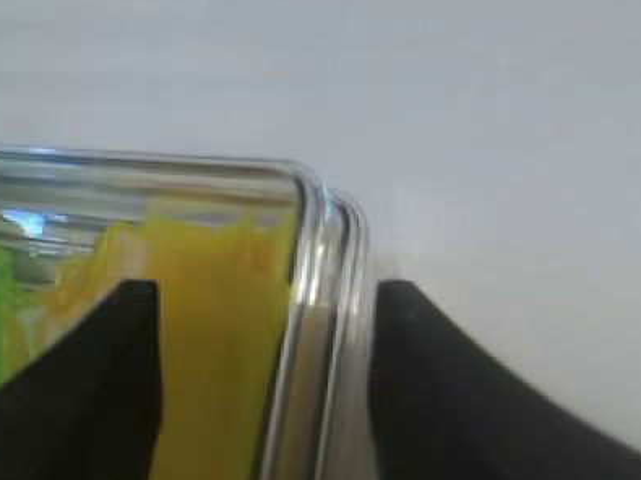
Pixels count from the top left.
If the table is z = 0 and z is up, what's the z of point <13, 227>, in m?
approx. 0.029 metres

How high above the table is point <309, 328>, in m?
approx. 0.058 metres

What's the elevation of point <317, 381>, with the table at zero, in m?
approx. 0.049 metres

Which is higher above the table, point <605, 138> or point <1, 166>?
point <1, 166>

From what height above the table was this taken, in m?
approx. 0.198 metres

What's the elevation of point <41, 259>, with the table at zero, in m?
approx. 0.028 metres

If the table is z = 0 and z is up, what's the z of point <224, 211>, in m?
approx. 0.044 metres

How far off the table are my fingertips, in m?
approx. 0.085 metres

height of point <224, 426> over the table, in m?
approx. 0.058 metres

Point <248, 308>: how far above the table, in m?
approx. 0.057 metres

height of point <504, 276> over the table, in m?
approx. 0.000 metres

